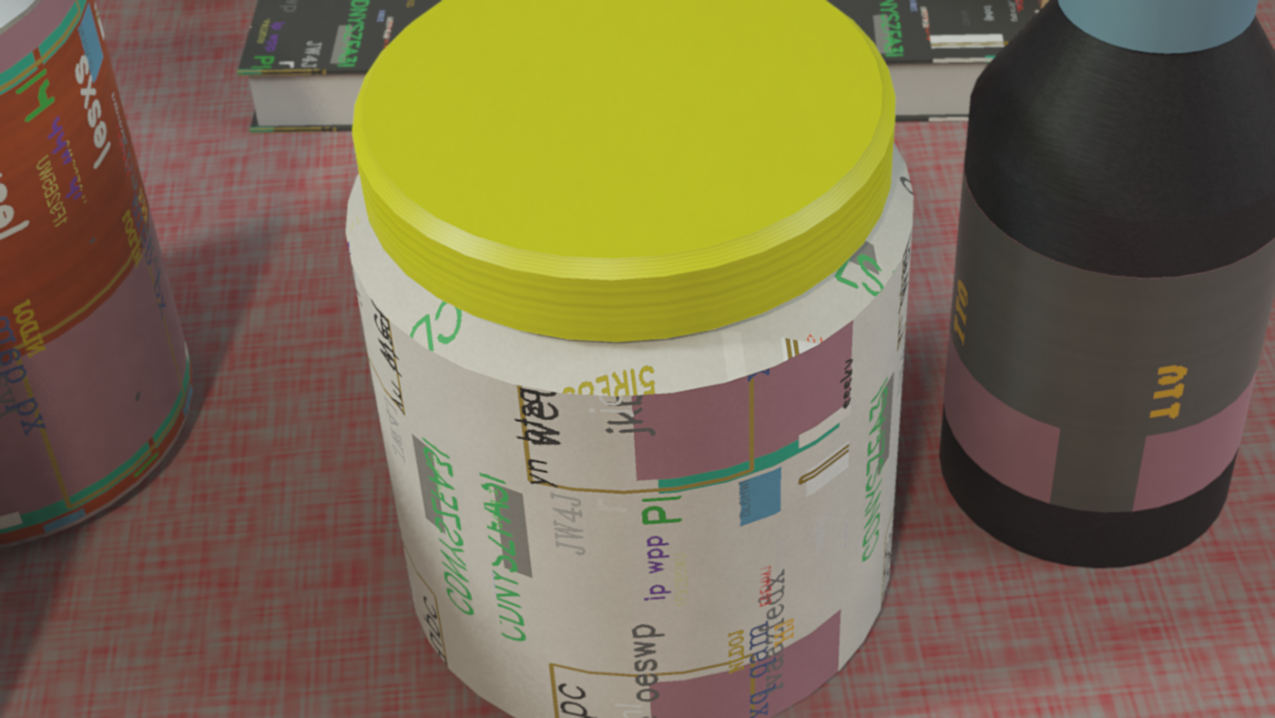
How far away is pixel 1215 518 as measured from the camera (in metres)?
0.368

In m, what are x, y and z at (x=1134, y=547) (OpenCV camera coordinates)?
(0.088, 0.033, 0.358)

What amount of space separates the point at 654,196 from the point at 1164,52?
3.26 inches

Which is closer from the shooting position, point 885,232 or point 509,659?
point 885,232

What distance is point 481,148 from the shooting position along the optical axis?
28.5 centimetres

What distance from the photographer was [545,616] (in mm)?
313

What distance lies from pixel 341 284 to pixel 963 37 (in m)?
0.149

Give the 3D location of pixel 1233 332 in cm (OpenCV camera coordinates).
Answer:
(9.7, -0.4, 32.9)

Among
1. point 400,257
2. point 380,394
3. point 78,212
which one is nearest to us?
point 400,257

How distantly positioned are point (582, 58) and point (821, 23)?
0.119ft

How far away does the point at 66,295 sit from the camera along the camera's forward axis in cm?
34.6

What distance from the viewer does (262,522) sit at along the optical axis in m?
0.378

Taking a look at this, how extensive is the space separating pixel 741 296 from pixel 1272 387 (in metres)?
0.163

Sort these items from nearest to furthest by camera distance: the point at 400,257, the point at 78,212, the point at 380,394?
the point at 400,257
the point at 380,394
the point at 78,212

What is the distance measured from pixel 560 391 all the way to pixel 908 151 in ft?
0.639

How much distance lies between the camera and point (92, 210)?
1.131 ft

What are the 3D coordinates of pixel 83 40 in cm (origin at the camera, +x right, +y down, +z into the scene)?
(-9.1, -5.2, 33.3)

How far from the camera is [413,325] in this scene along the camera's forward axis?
28.7 cm

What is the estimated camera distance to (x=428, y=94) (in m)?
0.295

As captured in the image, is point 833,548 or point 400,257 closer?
point 400,257

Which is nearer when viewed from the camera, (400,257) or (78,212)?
(400,257)

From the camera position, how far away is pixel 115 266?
1.165 feet

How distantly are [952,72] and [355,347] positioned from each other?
0.147 meters
